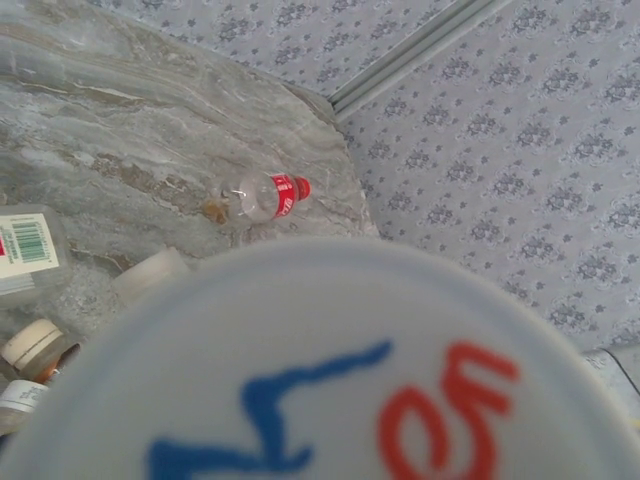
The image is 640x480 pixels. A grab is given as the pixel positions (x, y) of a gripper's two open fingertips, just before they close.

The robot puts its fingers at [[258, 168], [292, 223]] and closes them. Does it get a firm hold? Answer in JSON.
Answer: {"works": true}

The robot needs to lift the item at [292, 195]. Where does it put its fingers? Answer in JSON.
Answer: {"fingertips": [[245, 167], [284, 225]]}

